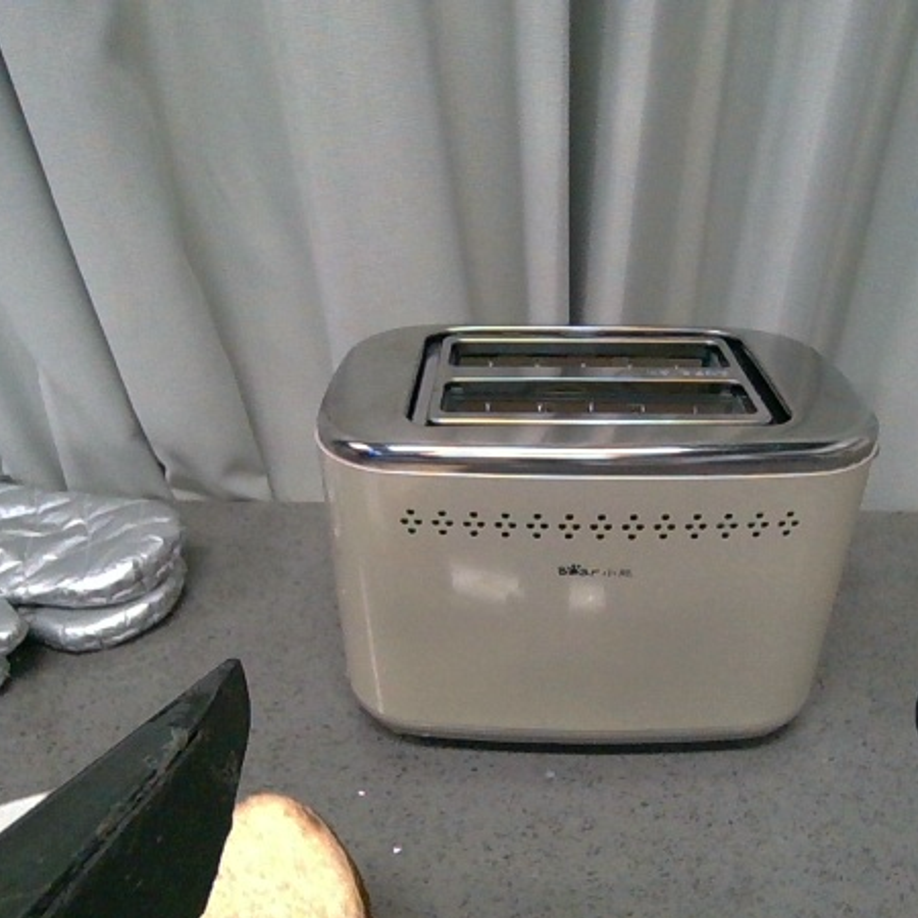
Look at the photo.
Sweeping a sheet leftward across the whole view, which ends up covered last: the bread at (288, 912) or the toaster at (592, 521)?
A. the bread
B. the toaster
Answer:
A
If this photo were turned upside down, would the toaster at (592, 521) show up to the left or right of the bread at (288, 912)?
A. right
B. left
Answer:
B
